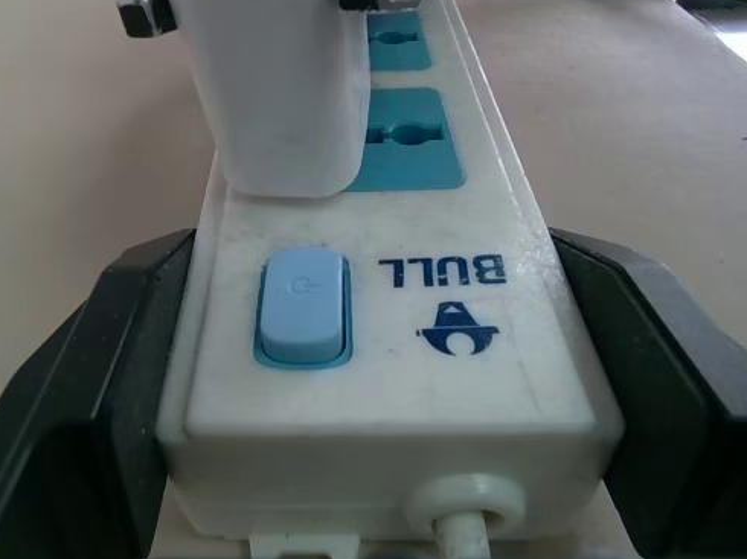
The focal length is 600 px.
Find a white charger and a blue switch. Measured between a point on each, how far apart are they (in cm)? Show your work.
White charger: pixel (270, 35), depth ≈ 7.4 cm
Blue switch: pixel (302, 308), depth ≈ 8.0 cm
Offset in the image plane ≈ 3.5 cm
Depth offset = 8.0 - 7.4 = 0.6 cm
Straight-line distance = √(offset in the image plane² + depth offset²) = √(3.5² + 0.6²) = 3.6 cm
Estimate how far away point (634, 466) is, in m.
0.069
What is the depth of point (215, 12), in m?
0.072
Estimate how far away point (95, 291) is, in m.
0.078
